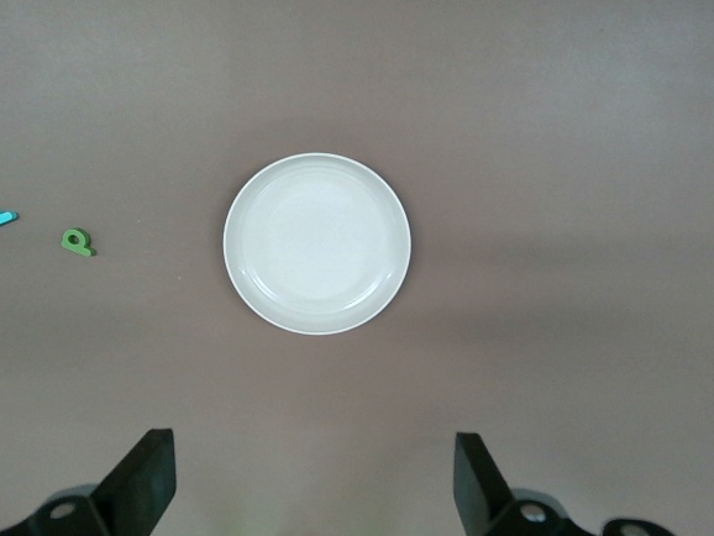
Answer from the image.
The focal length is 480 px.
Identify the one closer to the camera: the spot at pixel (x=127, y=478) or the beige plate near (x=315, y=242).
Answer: The spot at pixel (x=127, y=478) is nearer the lens.
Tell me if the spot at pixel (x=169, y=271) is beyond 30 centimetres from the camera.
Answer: Yes.
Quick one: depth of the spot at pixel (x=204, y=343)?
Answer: It's roughly 55.5 centimetres from the lens.
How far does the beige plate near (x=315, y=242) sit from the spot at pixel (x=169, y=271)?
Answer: Around 16.6 centimetres, point to point.
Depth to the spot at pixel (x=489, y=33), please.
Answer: Somewhere near 48.0 centimetres.
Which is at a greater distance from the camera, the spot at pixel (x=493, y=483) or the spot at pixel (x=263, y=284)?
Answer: The spot at pixel (x=263, y=284), it's more distant.
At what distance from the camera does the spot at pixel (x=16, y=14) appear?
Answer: Its depth is about 45.1 centimetres.
